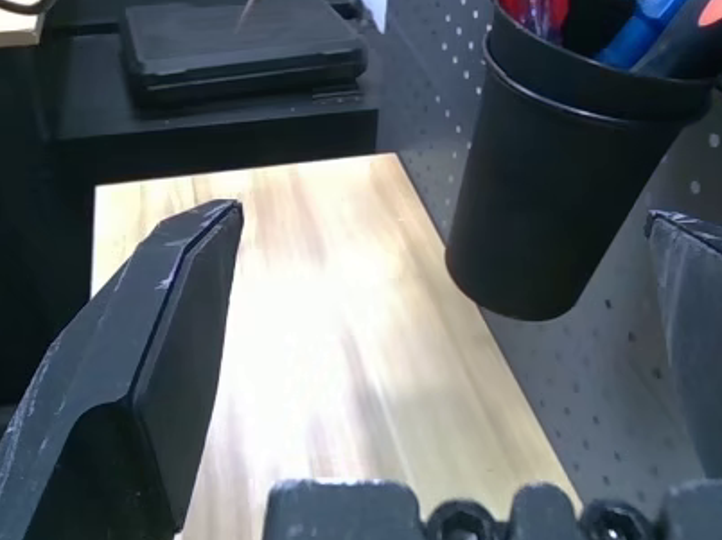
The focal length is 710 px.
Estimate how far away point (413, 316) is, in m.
0.56
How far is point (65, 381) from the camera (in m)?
0.08
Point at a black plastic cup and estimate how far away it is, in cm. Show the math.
Position in the image: (572, 130)
Edge pixels: (473, 136), (653, 171)
Span in pixels = sqrt((653 - 473)**2 + (171 - 136)**2) = 183 px
Real span ~ 6.5 cm
Depth = focal length * real span / span in pixels = 710 * 6.5 / 183 = 25.2 cm
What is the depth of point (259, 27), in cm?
109.7
